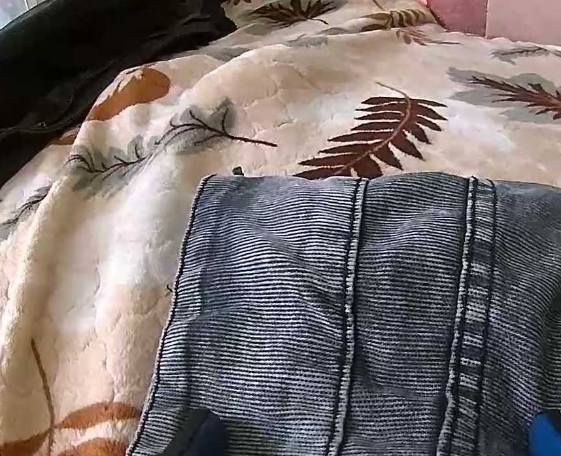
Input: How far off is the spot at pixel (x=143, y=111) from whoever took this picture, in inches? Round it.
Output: 12 in
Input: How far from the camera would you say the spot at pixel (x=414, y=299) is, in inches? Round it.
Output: 4 in
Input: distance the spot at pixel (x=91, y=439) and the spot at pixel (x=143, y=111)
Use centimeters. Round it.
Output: 26 cm
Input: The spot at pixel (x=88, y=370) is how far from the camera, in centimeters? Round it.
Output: 14 cm
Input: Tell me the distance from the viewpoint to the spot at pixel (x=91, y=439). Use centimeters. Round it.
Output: 12 cm
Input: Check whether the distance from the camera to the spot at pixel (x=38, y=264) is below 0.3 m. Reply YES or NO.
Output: YES
